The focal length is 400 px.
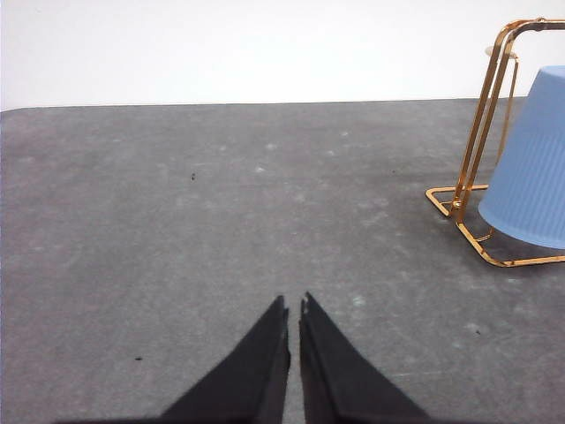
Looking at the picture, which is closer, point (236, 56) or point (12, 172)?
point (12, 172)

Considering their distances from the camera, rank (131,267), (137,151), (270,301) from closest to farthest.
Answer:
(270,301)
(131,267)
(137,151)

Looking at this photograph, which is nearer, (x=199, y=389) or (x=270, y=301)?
(x=199, y=389)

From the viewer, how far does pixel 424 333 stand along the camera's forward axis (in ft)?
0.878

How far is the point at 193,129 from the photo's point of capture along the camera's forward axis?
1.961 ft

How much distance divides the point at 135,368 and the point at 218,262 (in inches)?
4.17

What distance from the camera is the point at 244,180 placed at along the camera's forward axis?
45.4 cm

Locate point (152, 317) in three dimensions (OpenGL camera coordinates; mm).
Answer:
(-97, -73, -277)

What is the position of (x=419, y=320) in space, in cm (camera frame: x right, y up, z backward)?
(8.7, -7.5, -27.8)

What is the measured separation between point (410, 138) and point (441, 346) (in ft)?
1.214

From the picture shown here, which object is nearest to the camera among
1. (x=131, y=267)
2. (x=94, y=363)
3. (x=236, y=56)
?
(x=94, y=363)

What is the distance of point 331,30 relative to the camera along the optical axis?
0.654m

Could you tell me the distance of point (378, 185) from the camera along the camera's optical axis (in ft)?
1.470

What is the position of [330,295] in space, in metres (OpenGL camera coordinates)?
(0.027, -0.062, -0.297)

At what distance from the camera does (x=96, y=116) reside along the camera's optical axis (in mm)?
645

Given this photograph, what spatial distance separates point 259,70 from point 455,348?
55.6 cm

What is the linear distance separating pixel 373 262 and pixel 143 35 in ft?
1.765

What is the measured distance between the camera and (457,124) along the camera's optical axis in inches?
24.36

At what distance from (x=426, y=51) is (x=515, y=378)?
0.584m

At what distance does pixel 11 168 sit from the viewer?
1.564 ft

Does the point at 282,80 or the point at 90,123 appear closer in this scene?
the point at 90,123

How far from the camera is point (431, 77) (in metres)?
0.706

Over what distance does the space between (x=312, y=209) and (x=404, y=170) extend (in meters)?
0.144
